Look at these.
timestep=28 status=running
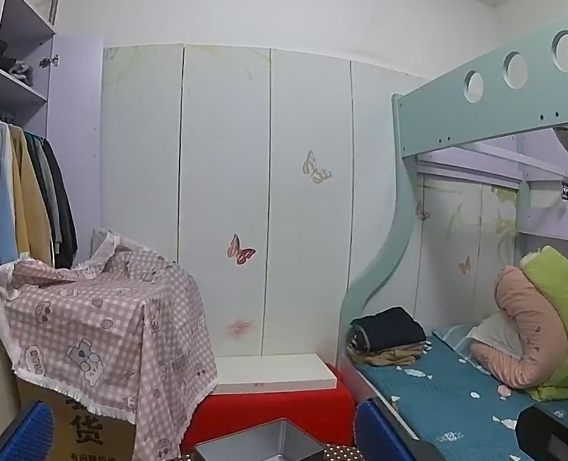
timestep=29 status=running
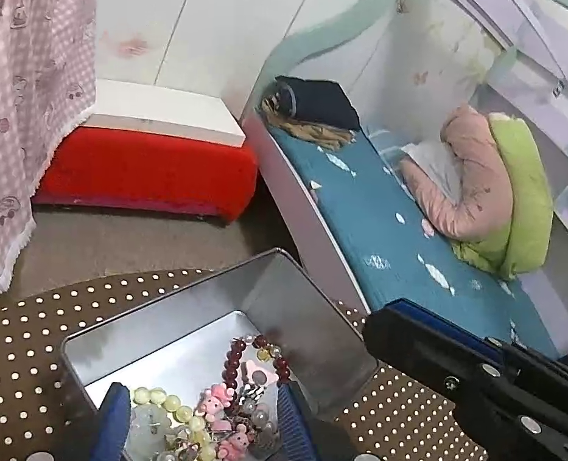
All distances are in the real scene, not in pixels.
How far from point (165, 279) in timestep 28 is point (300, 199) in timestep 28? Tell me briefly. Roughly 0.75m.
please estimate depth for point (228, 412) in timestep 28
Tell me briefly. Estimated at 1.33m.
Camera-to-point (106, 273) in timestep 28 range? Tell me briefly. It's about 1.39m away.
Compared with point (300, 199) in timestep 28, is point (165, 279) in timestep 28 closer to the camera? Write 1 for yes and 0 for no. 1
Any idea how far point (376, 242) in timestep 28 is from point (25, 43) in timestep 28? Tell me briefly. Close to 1.95m.
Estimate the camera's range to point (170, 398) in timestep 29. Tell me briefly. The depth is 0.19m.
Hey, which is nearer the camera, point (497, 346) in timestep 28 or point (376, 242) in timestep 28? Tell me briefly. Point (497, 346) in timestep 28 is nearer.
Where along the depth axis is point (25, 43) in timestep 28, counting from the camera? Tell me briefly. About 1.32m.
